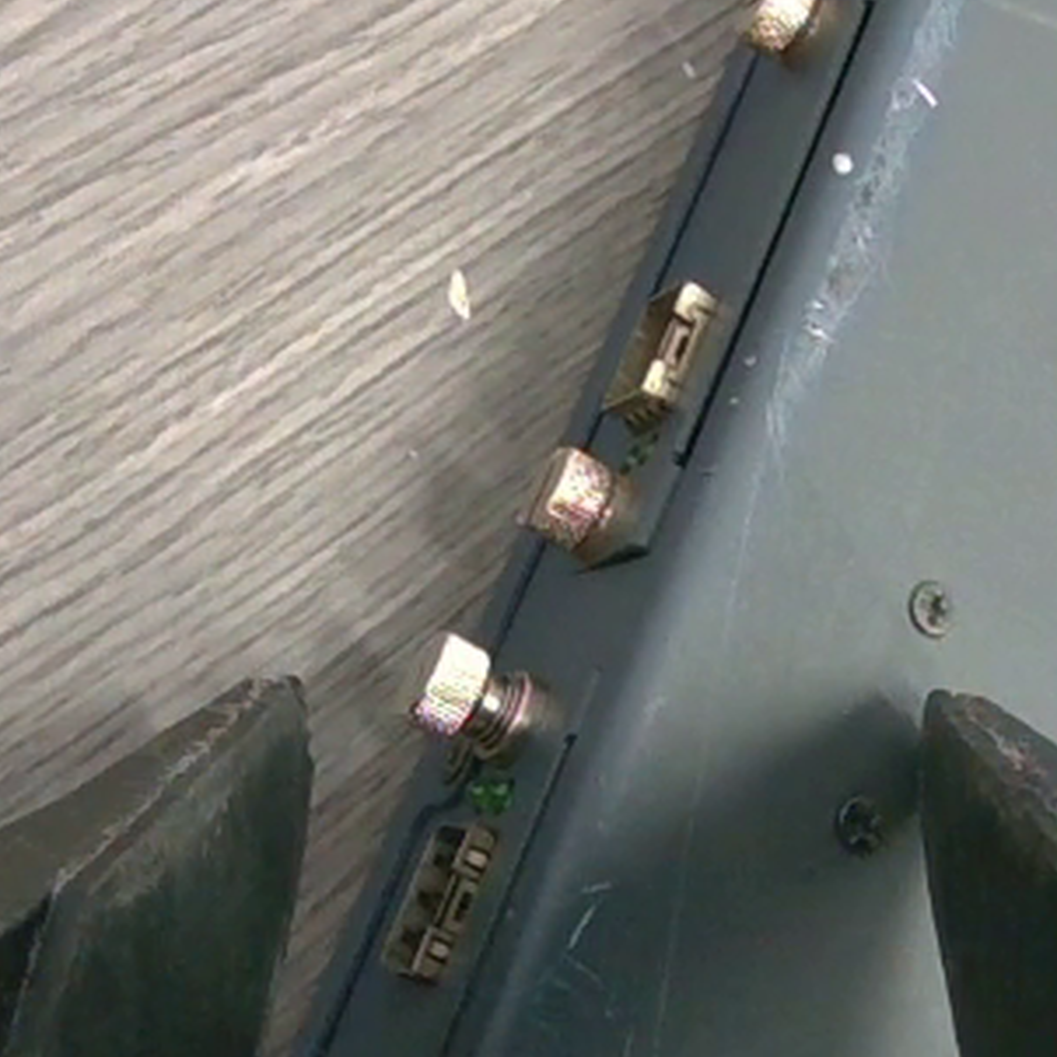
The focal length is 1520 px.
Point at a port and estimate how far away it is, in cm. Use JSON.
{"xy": [453, 873], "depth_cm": 14.7}
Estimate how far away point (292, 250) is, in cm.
17.5
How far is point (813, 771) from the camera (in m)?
0.149
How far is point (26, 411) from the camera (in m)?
0.160
